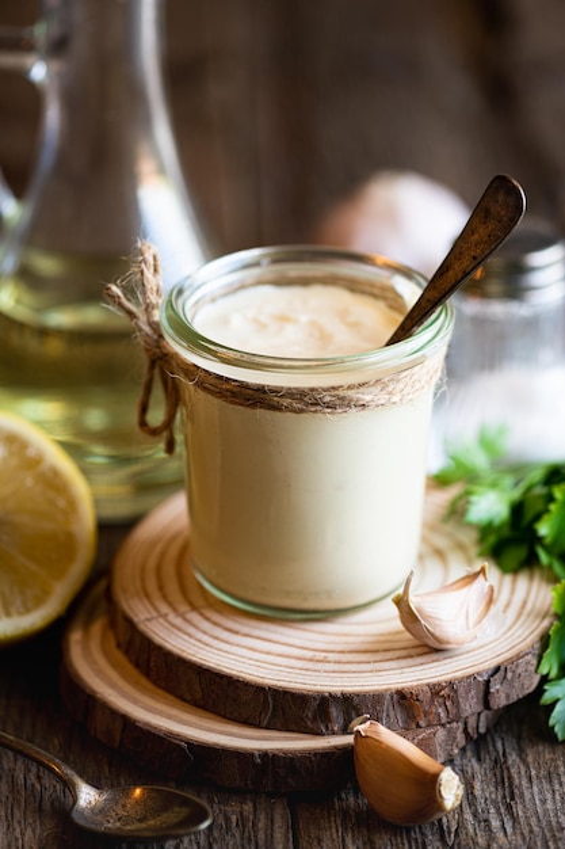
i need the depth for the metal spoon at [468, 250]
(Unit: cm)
The camera is 44.3 centimeters from the metal spoon at [468, 250].
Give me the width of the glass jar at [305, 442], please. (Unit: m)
That'd be about 0.058 meters.
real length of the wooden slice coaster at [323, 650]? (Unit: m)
around 0.103 meters
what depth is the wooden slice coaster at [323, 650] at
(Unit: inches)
Close to 18.4 inches.
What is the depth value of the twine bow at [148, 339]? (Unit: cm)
That's 47.1 centimeters.
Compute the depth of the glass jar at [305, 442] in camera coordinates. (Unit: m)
Roughly 0.452 meters from the viewpoint.
